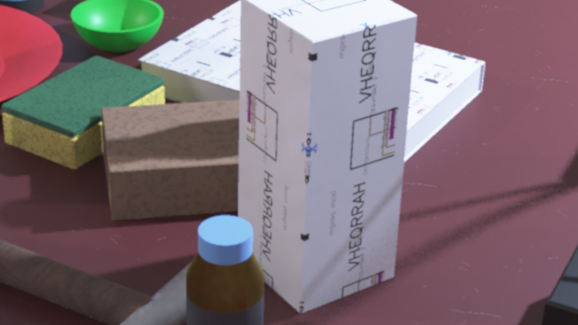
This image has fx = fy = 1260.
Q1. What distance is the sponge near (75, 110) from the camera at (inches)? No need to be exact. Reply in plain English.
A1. 37 inches or so.

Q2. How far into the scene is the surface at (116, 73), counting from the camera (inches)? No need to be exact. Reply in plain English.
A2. It's roughly 40 inches from the lens.

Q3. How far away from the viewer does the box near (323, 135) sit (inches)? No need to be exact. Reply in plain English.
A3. 29 inches, roughly.

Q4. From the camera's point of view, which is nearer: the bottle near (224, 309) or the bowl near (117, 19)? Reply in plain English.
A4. The closer one is the bottle.

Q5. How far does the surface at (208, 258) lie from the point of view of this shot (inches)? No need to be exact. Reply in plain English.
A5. Its depth is about 27 inches.

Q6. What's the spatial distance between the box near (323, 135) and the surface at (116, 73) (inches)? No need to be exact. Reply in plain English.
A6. Close to 13 inches.

